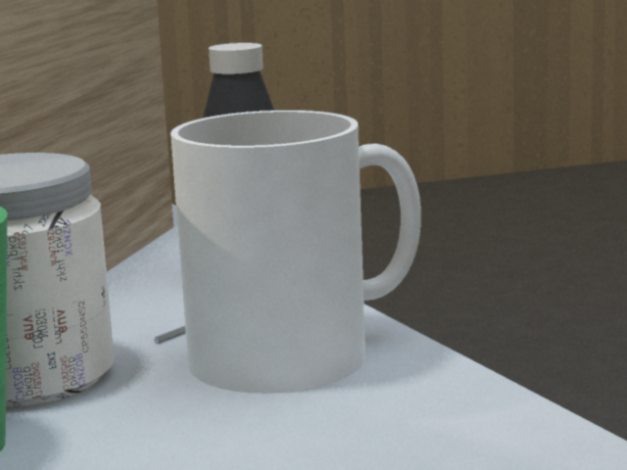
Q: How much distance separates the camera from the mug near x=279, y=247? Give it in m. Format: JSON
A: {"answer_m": 0.56}
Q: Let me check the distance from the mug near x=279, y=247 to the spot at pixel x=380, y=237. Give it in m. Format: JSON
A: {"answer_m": 3.42}
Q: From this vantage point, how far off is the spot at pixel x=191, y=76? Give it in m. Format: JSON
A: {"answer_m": 4.32}
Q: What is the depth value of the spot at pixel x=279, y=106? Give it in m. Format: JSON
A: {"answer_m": 4.42}
